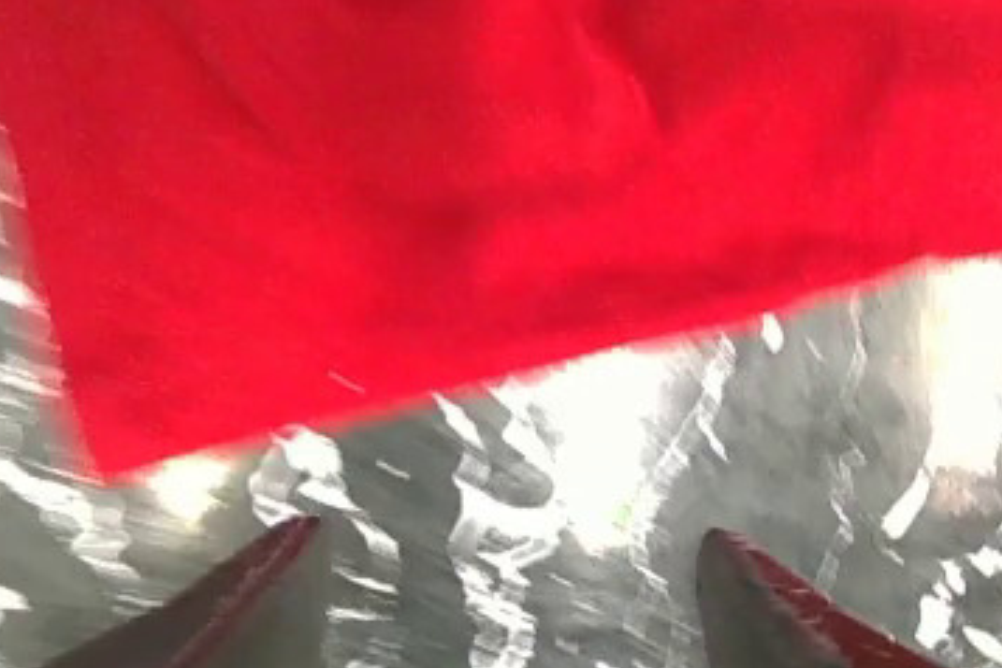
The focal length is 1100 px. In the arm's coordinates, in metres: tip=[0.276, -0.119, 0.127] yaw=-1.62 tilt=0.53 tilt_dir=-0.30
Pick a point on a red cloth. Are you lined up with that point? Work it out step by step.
Red cloth: at (691, 63)
Spot straight below the gripper: (445, 315)
Gap right in the image ≈ 0.052 m
Gap up in the image ≈ 0.059 m
Image right, in the arm's axes = (cos(yaw), sin(yaw)) = (cos(-1.62), sin(-1.62)) = (-0.049, -0.999)
Image up, in the arm's axes = (-sin(yaw), cos(yaw)) = (0.999, -0.049)
Move = gap right · image right + gap up · image up = 0.052 · (-0.049, -0.999) + 0.059 · (0.999, -0.049) = (0.056, -0.055) m
New position = tip + move = (0.276, -0.119) + (0.056, -0.055) = (0.332, -0.174) m
Distance to move = √(0.056² + (-0.055)²) = 0.078 m
Lined up (within 0.02 m)? 0.078 ≥ 0.02, so no
